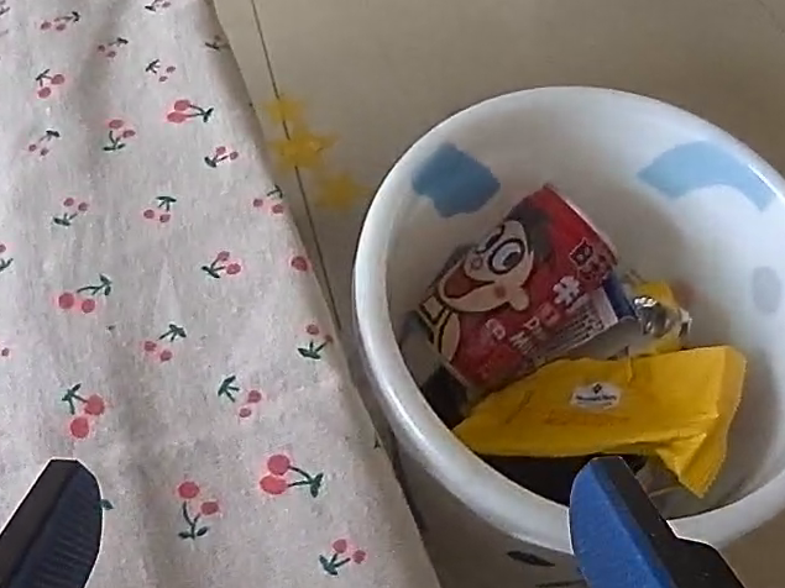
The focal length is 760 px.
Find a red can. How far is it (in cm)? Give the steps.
Location: (507, 290)
Opposite edges: (442, 364), (586, 220)
Span in pixels = √((586 - 442)² + (364 - 220)²) = 204 px
Physical span ≈ 8.4 cm
Depth = focal length × physical span / span in pixels = 760 × 8.4 / 204 = 31.3 cm
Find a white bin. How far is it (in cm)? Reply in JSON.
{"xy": [686, 201], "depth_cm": 31.3}
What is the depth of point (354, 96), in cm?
72.2
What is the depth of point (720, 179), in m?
0.29
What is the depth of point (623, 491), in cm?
9.9
